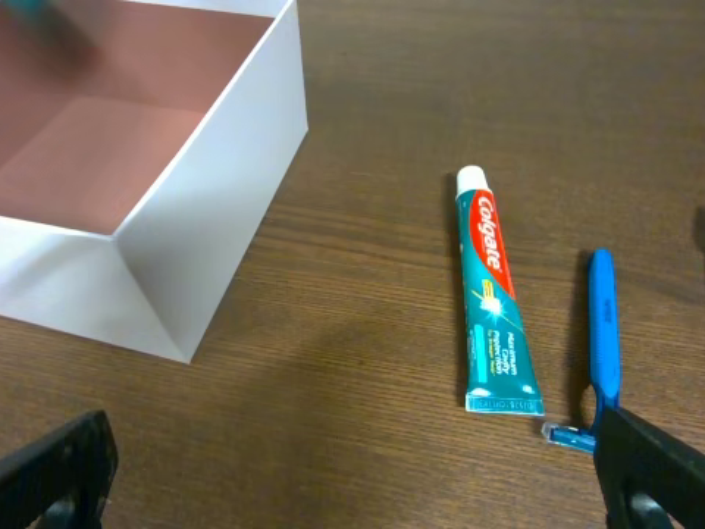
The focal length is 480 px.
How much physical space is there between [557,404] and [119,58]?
0.348 metres

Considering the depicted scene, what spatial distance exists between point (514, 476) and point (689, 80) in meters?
0.357

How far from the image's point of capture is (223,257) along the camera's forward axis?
24.2cm

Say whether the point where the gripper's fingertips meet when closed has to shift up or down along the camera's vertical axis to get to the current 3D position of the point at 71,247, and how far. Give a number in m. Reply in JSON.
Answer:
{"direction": "up", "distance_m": 0.040}

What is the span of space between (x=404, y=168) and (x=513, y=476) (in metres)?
0.194

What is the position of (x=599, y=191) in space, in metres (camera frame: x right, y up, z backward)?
(0.155, 0.045, -0.299)

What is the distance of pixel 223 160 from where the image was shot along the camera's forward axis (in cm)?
21.7

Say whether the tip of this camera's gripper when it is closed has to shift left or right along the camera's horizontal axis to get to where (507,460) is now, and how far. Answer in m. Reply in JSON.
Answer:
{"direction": "right", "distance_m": 0.067}

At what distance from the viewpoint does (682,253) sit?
0.882 ft

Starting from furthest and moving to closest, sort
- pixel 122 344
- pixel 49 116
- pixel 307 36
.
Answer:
pixel 307 36 → pixel 49 116 → pixel 122 344

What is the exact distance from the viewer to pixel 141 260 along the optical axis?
0.174 meters

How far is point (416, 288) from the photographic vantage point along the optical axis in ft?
0.834

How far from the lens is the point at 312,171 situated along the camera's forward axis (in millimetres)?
313

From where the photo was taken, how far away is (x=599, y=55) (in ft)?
1.317

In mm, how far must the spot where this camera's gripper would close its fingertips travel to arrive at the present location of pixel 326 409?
124

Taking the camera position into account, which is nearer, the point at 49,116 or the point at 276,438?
the point at 276,438

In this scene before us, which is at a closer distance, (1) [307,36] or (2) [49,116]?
(2) [49,116]

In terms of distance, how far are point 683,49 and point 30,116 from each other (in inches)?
20.55

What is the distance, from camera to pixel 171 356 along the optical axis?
0.736 ft

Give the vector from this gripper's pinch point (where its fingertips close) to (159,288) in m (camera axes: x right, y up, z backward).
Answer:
(-0.075, 0.025, -0.095)

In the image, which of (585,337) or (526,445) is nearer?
(526,445)

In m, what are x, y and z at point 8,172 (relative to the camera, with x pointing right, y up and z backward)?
(-0.232, 0.062, -0.313)

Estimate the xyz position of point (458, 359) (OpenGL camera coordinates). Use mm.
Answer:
(51, -45, -229)

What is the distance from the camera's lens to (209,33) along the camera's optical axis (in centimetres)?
29.5

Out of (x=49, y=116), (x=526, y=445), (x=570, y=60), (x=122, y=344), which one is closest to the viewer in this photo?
(x=526, y=445)

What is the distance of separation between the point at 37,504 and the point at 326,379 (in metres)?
0.156

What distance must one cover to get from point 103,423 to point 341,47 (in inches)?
15.37
